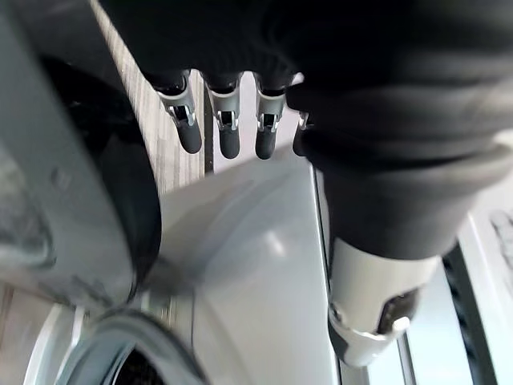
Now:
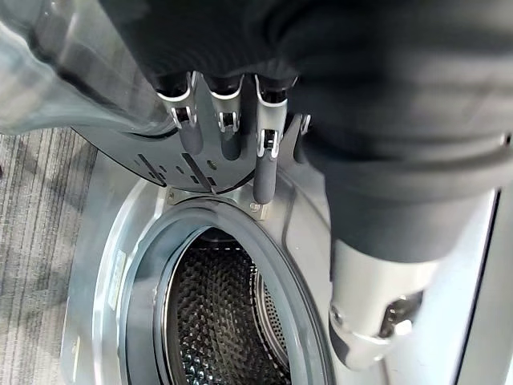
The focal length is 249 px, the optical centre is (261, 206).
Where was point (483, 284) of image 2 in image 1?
hidden
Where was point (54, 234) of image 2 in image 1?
out of view
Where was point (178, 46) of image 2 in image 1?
on the gripper
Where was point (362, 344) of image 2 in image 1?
on the gripper
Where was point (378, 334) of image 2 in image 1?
on the gripper
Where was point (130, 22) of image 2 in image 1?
on the gripper
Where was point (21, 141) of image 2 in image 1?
out of view
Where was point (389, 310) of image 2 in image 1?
on the gripper
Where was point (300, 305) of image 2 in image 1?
out of view
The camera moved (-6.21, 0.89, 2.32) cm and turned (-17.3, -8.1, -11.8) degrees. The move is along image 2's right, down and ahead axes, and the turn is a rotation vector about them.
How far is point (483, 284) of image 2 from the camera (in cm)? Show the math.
Same point in image 1: hidden, so can't triangulate
Depth by eye ≈ 12.9 cm
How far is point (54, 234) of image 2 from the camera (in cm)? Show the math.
Same point in image 1: out of view, so can't triangulate
Depth by eye ≈ 51.5 cm
